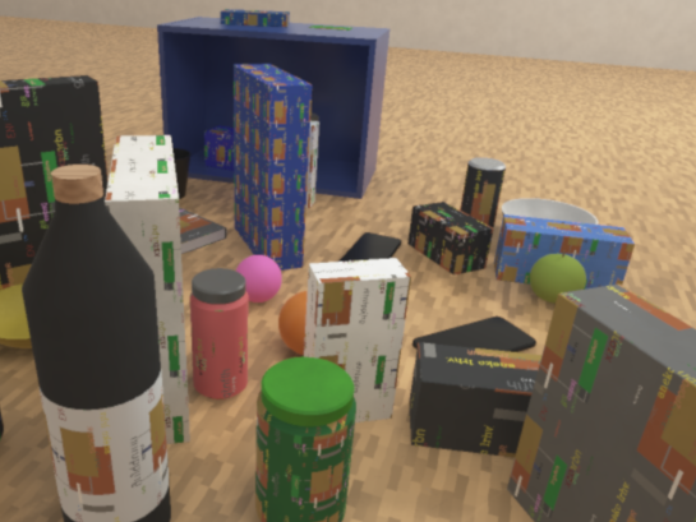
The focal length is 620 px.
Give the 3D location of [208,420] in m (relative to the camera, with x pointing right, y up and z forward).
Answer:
(-0.146, -0.168, 0.639)

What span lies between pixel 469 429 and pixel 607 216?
32.13 inches

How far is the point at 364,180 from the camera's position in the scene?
4.219 feet

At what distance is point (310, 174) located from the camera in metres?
1.186

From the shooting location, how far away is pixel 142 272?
411 millimetres

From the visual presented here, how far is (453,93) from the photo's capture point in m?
2.398

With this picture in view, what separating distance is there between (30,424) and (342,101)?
102.1cm

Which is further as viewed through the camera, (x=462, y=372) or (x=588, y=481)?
(x=462, y=372)

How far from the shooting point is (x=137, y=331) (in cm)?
40.8

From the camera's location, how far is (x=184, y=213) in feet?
3.587

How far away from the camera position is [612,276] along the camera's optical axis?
96.5cm

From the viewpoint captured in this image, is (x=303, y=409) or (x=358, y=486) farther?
(x=358, y=486)

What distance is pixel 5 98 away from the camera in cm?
74.5

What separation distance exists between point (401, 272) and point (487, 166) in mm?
580

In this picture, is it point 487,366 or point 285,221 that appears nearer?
point 487,366

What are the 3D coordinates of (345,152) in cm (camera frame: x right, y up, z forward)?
(-0.8, 25.5, 147.1)

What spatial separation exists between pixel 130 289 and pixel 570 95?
241.7 cm
